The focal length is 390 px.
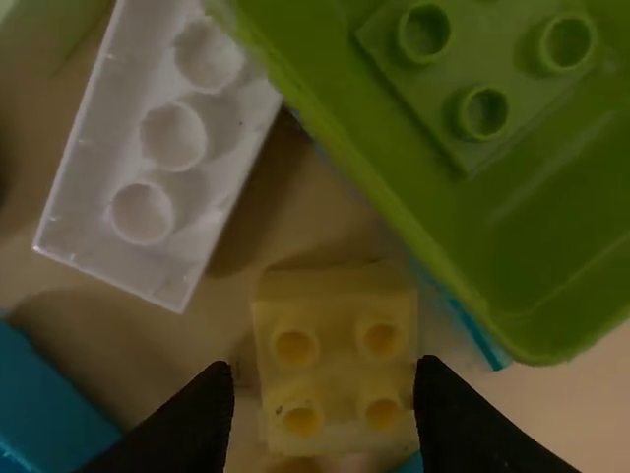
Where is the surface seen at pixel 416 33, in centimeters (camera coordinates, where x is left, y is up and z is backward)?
(-1.6, 3.6, -6.6)

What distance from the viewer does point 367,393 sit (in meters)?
0.08

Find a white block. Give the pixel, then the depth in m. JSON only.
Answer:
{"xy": [161, 148], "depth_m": 0.074}

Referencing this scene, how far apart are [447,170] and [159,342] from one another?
3.14 inches

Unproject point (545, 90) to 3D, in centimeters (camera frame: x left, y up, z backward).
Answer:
(-4.0, 2.7, -6.8)

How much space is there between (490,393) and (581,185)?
0.216 feet

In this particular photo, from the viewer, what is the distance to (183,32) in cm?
6.9

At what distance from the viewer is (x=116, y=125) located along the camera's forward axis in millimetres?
73

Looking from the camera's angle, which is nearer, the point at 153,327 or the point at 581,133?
the point at 581,133

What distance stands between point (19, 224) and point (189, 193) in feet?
0.15

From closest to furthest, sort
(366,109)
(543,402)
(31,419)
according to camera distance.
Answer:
(366,109)
(31,419)
(543,402)

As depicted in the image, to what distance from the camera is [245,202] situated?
0.292 feet

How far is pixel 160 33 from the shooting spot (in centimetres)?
7.0

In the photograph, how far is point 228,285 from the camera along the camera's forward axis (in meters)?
0.09

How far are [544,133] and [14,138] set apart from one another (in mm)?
109

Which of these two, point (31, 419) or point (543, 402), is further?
point (543, 402)

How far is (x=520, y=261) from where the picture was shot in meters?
0.06

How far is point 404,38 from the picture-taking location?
6.3cm
